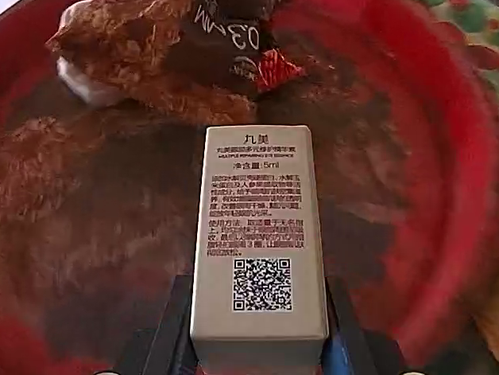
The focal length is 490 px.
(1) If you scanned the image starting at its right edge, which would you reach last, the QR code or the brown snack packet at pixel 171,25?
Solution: The brown snack packet.
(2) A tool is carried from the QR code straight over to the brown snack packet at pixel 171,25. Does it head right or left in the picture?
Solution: Left.
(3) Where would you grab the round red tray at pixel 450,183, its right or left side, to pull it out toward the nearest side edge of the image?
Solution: Right.
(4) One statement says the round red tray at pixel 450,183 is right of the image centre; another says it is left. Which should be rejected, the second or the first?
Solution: The second.
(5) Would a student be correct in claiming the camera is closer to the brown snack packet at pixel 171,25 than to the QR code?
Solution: No.
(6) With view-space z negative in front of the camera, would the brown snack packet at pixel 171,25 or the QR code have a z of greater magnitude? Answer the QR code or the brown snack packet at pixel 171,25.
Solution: The brown snack packet.
